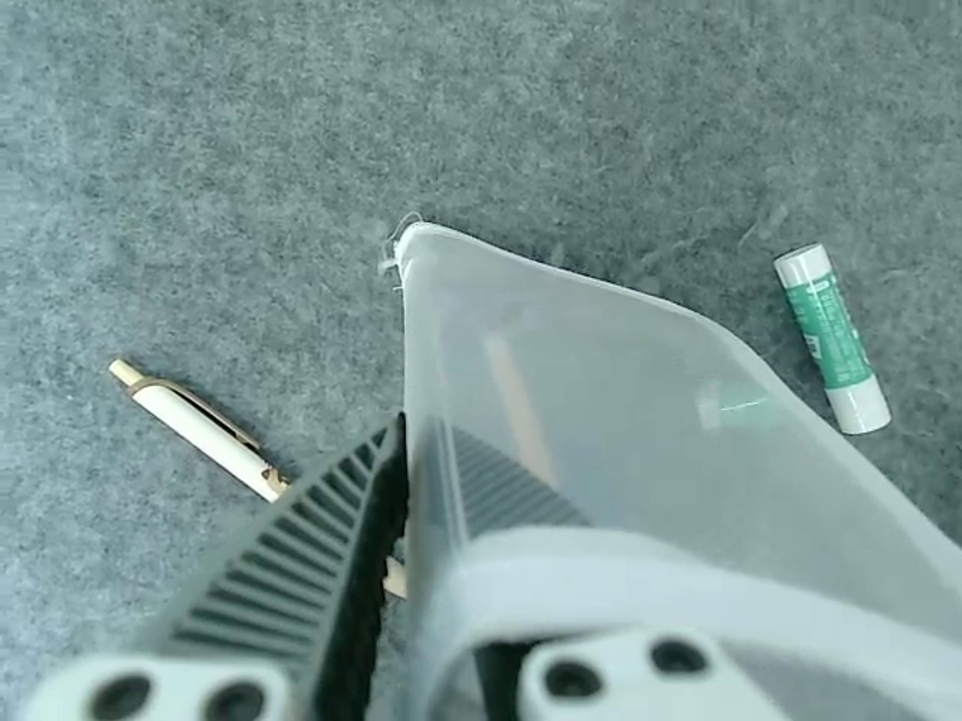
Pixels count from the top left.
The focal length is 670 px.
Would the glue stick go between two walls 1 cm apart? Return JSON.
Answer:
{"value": false}
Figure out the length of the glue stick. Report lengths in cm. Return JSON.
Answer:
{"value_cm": 7.7}
